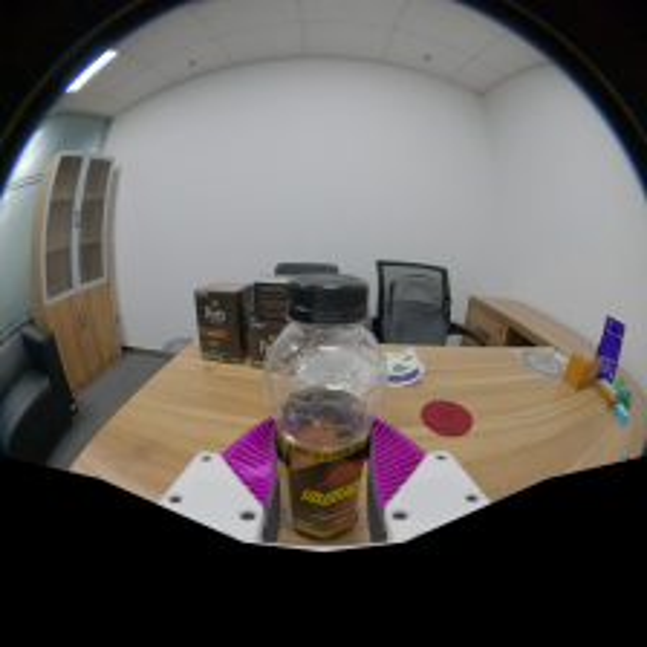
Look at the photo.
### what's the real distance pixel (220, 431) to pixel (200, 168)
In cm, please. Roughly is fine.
186

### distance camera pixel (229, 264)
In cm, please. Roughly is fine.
165

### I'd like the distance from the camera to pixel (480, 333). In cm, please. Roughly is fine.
119

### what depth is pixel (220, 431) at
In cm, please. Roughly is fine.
30

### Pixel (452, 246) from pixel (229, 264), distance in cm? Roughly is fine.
158

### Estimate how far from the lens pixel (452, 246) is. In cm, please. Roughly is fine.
157

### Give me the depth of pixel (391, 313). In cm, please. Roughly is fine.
118

